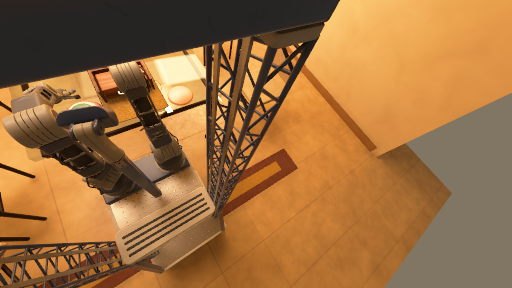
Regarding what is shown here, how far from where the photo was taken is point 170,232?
904mm

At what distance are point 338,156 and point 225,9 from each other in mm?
2635

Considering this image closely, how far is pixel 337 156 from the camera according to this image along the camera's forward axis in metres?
2.477

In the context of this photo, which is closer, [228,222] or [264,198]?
[228,222]

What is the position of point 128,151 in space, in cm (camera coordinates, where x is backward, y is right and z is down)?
(-190.0, -129.5, 7.6)

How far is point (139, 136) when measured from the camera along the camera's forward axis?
1.992 metres

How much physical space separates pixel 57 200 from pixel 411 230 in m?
3.664

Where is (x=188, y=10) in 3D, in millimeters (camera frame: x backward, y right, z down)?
(-93, -33, -66)

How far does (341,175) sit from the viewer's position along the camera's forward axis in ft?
7.748

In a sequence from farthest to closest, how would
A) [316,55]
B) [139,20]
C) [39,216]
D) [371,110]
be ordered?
[316,55] → [371,110] → [39,216] → [139,20]

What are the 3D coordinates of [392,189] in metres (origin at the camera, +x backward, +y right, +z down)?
(-2.448, 1.787, 0.596)

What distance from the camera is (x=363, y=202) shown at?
2265 mm

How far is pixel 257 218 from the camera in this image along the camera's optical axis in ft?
6.246

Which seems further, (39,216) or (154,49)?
(39,216)

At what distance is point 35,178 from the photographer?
1626 mm

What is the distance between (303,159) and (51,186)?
8.145 ft

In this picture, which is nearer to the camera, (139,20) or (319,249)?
(139,20)

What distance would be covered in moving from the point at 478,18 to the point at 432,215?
2.200m

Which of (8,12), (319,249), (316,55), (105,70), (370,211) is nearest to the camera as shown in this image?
(8,12)

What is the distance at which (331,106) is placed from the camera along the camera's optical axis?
2.855 metres

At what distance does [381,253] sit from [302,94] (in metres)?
2.203

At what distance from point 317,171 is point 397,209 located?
111.4cm

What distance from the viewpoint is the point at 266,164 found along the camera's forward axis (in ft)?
7.130
